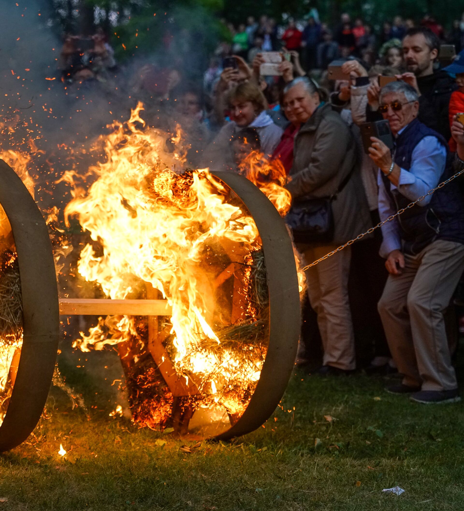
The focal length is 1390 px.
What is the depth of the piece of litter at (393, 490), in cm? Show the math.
Endpoints: (383, 488), (403, 493)
Actual size ~ 10.8 cm
Size in the image = sqrt((403 - 383)**2 + (493 - 488)**2) = 21 px
Distance = focal length * actual size / size in the image = 1390 * 10.8 / 21 = 714.9 cm
